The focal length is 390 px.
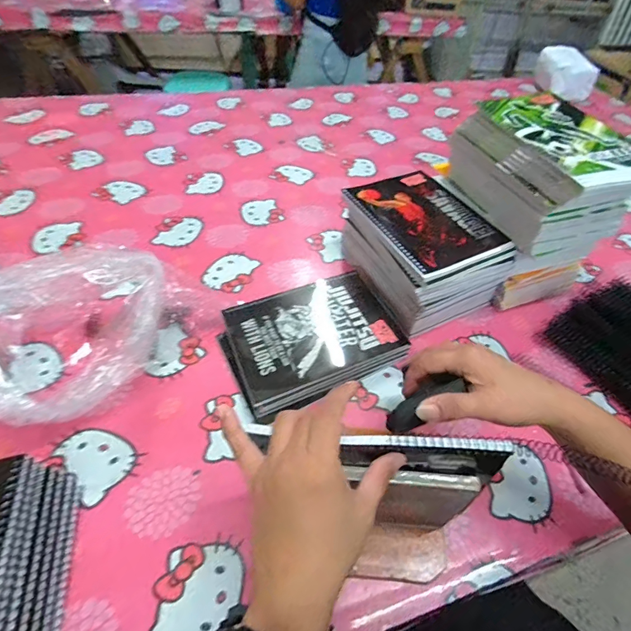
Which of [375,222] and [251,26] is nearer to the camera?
[375,222]

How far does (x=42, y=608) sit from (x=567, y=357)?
1.937 ft

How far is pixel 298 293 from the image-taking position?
0.543m

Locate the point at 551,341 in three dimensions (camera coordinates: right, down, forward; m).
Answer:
(0.323, 0.035, 0.508)

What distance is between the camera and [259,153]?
858 mm

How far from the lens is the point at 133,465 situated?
42.6cm

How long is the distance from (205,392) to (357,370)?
0.181 metres

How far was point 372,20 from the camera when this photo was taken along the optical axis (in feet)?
5.393

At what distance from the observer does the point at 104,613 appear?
13.74 inches

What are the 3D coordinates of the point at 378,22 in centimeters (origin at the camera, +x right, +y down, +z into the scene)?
(28.4, -131.2, 168.9)

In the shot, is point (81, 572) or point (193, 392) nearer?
point (81, 572)

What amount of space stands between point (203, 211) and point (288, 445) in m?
0.561

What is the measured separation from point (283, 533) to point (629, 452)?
26.0 centimetres

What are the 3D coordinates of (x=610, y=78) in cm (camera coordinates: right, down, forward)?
(167.5, -134.7, 202.1)

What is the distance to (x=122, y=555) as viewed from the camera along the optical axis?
374mm

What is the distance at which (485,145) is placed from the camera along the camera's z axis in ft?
1.566

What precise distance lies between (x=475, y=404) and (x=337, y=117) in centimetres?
92.5

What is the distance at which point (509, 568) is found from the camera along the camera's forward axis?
356mm

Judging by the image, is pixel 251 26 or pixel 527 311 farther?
pixel 251 26

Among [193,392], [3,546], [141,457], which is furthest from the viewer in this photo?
[193,392]

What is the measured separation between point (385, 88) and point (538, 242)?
0.967 m

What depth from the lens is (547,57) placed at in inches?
44.56

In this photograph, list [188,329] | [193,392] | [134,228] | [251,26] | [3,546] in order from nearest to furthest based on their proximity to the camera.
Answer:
1. [3,546]
2. [193,392]
3. [188,329]
4. [134,228]
5. [251,26]
